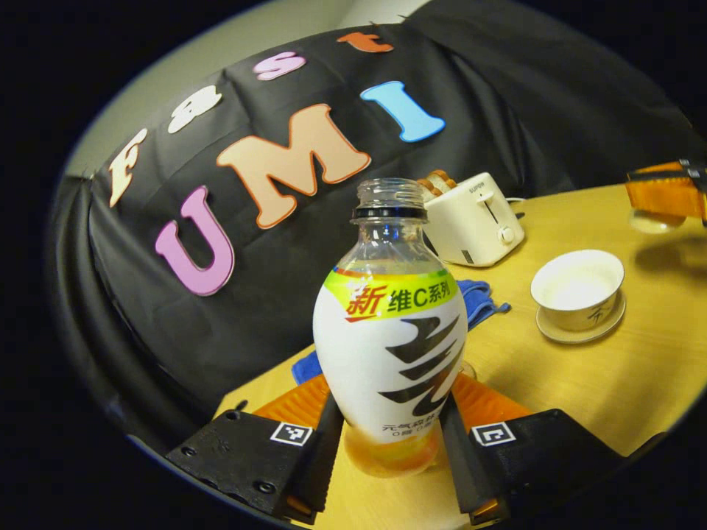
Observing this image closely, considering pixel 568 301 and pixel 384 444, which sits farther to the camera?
pixel 568 301

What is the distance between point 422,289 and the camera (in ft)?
0.24

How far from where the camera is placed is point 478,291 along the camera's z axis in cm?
27.7

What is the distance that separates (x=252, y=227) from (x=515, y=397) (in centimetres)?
67.3

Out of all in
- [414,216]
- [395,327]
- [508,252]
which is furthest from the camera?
[508,252]

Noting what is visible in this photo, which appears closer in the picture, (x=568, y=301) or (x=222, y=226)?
(x=568, y=301)

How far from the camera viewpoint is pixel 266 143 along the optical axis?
587 millimetres

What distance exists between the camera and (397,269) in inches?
3.13

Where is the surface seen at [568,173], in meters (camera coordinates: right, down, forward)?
(0.856, -0.451, 0.594)

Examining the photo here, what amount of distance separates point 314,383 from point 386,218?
10.4 centimetres

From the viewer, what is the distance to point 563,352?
0.402 feet

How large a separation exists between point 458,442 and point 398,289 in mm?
71

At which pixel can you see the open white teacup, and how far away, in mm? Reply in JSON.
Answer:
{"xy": [577, 286], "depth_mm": 150}

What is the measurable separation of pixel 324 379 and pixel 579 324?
194 millimetres

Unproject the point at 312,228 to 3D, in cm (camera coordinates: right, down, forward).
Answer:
(-11.2, -11.0, 62.2)

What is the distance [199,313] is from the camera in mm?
605

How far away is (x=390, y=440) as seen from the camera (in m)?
0.09

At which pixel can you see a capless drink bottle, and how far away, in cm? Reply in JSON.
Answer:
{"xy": [391, 346], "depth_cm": 7.1}

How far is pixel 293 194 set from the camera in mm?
605
